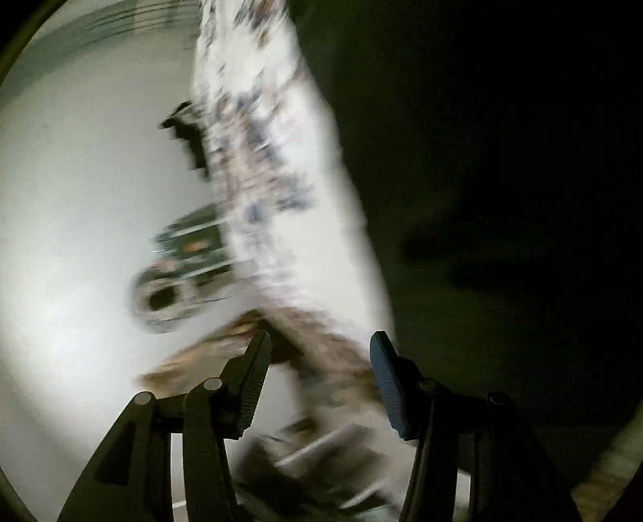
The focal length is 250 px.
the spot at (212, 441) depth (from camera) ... 60 mm
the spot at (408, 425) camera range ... 65 mm
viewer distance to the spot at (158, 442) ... 61 mm
